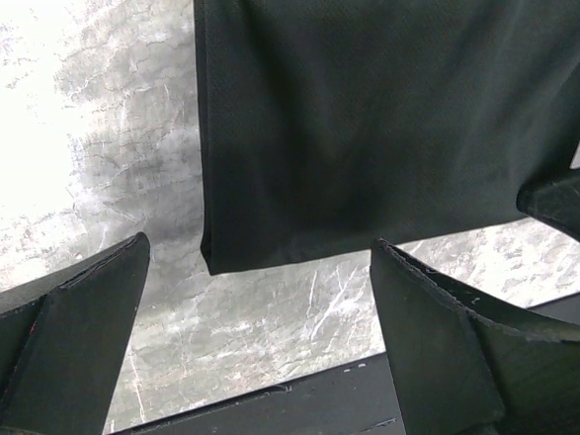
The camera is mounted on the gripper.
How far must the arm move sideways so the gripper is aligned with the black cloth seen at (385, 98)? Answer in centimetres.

5.5 right

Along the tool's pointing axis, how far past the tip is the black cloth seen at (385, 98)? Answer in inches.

2.5

